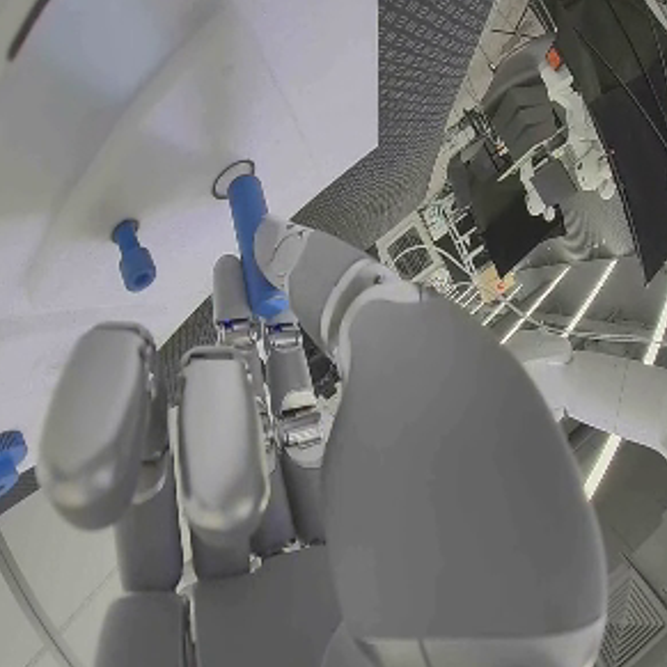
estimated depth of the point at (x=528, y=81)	48.7 inches.
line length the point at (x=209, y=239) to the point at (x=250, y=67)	3.7 inches.
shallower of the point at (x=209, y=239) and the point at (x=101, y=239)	The point at (x=101, y=239).
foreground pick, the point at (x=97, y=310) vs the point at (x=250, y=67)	The point at (x=250, y=67).
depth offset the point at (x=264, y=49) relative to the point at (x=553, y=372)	-12.0 inches.
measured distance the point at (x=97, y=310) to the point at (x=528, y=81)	75.8 inches.
